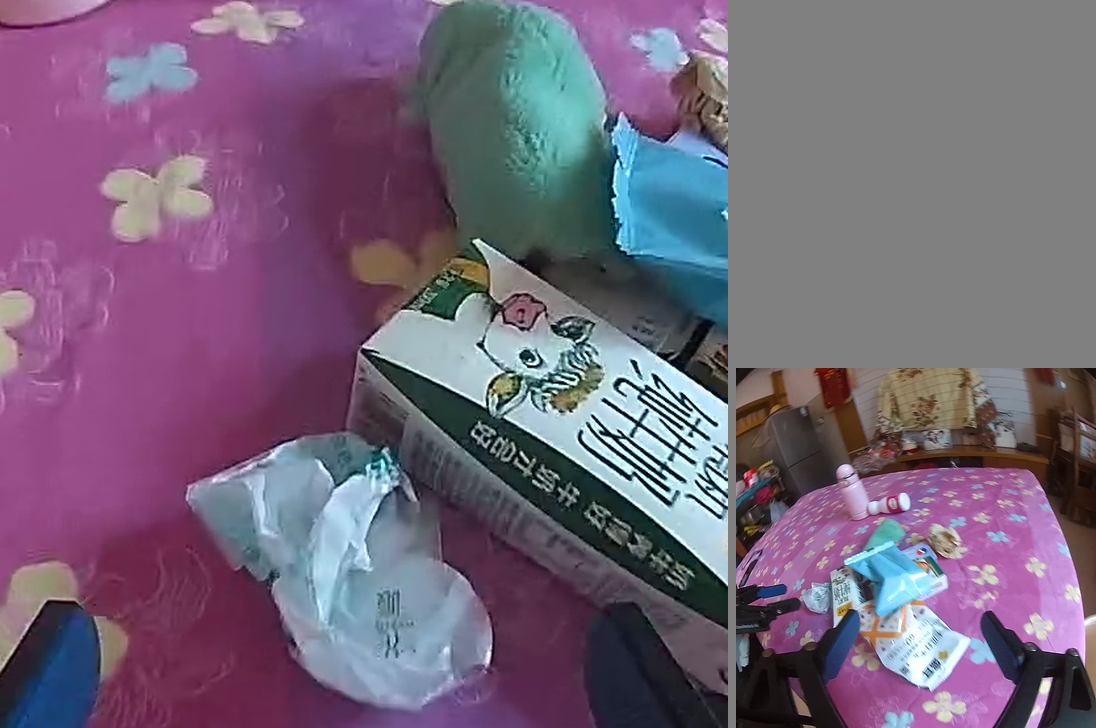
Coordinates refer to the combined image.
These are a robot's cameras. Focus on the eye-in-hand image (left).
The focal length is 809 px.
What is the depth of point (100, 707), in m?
0.161
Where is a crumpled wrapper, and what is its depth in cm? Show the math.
Location: (355, 568)
Edge pixels: (270, 449), (438, 700)
Size in the image = sqrt((438 - 270)^2 + (700 - 449)^2) = 302 px
Actual size ≈ 6.1 cm
Distance = focal length * actual size / size in the image = 809 * 6.1 / 302 = 16.3 cm
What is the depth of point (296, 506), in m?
0.158
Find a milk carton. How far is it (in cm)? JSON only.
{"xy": [601, 468], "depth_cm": 16.1}
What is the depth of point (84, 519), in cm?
18.5
